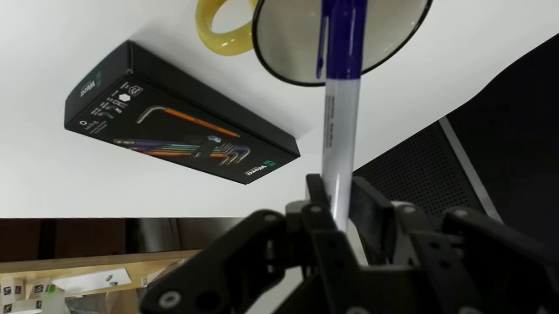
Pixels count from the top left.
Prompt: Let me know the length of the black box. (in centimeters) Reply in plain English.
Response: It's about 24.9 cm long.

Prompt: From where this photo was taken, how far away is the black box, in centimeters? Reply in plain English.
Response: I'd say 27.0 cm.

